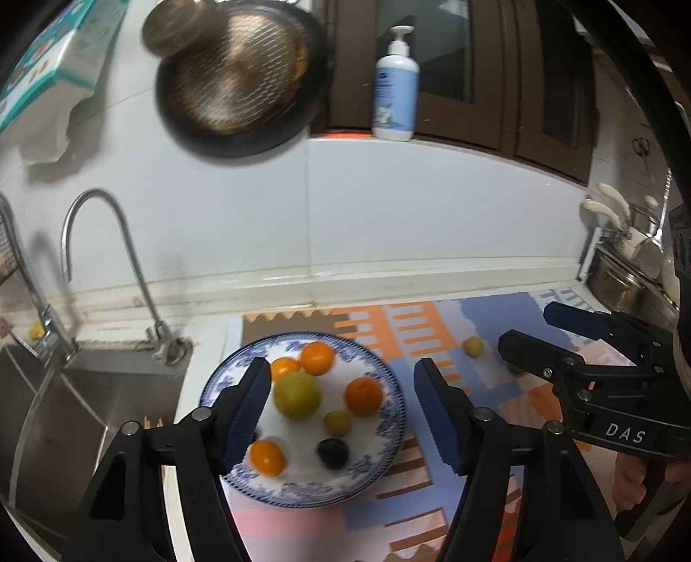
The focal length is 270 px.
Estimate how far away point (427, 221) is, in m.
0.386
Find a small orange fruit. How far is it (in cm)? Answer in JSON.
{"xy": [363, 397], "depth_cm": 24.2}
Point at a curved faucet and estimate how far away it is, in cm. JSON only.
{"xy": [171, 350], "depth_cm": 31.5}
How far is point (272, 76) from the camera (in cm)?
20.4
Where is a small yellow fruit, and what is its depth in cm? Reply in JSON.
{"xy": [473, 346], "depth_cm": 31.5}
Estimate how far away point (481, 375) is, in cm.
29.4
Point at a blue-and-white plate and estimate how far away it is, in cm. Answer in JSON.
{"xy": [305, 483], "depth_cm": 18.5}
